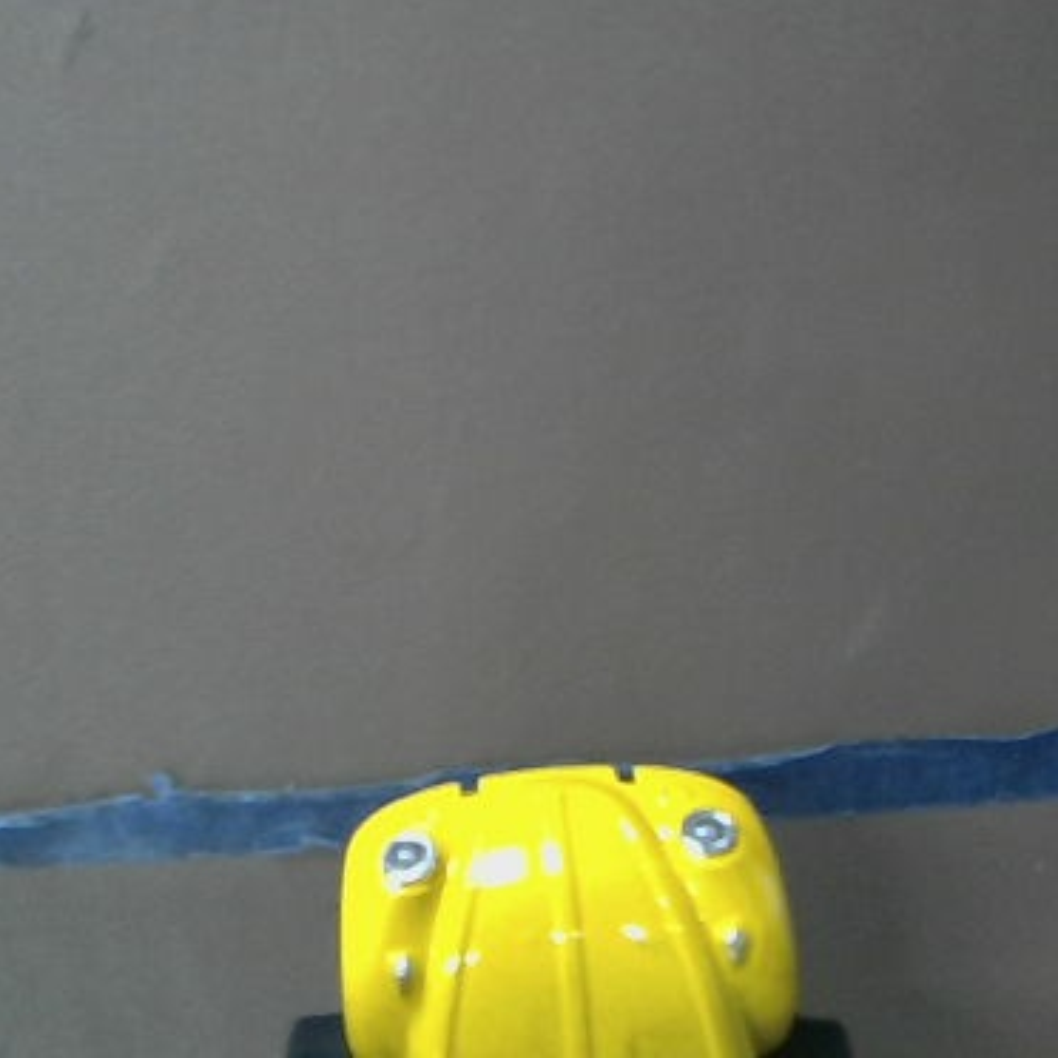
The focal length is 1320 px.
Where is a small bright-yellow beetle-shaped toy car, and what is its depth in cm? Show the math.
Position in the image: (590, 908)
Opposite edges: (342, 911), (786, 911)
Apparent size = 786 - 342 = 444 px
Real size ≈ 4.5 cm
Depth = focal length × real size / apparent size = 1320 × 4.5 / 444 = 13.4 cm
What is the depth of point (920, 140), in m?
0.181
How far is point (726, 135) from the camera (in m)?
0.181
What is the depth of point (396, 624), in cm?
18.0
